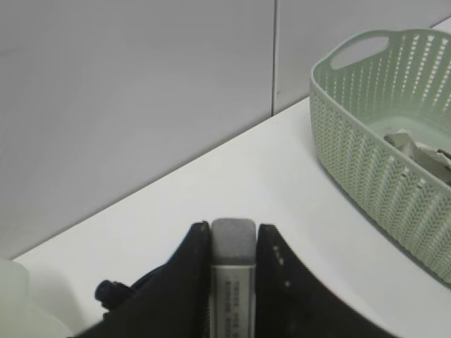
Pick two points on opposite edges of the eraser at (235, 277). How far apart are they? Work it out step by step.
Real size ≈ 1.3 cm
Edges: (211, 277), (254, 278)
Apparent size = √((254 - 211)² + (278 - 277)²) = 43 px
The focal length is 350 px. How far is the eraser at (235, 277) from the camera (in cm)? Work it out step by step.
Distance = focal length · real size / apparent size = 350 · 1.3 / 43 = 10.6 cm
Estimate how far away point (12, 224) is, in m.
0.267
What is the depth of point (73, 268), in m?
0.276
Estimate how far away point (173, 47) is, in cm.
26.8
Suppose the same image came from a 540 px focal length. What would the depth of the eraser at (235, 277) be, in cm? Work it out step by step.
Distance = focal length · real size / apparent size = 540 · 1.3 / 43 = 16.3 cm
